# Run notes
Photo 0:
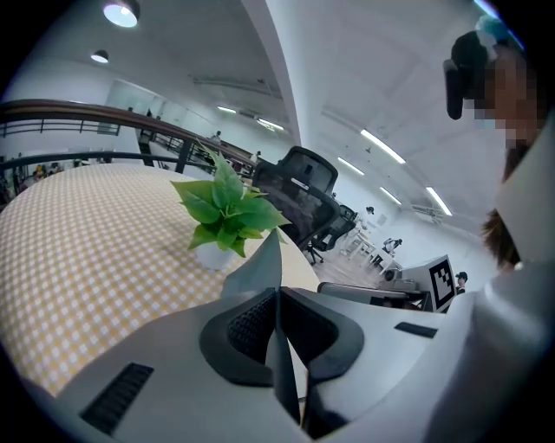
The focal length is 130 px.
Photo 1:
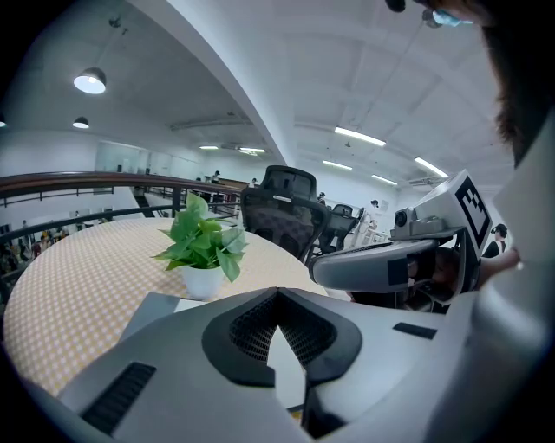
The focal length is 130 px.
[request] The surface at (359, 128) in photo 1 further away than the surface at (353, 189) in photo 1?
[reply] No.
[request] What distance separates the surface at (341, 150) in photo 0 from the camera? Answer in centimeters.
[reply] The distance between the camera and the surface at (341, 150) in photo 0 comes out to 433 centimetres.
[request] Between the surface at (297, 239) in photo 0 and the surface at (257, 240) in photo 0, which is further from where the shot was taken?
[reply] Comparing the surface at (297, 239) in photo 0 and the surface at (257, 240) in photo 0, the more distant object is the surface at (297, 239) in photo 0.
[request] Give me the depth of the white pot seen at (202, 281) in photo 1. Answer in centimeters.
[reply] In camera coordinates, the white pot seen at (202, 281) in photo 1 has a depth of 24 centimetres.
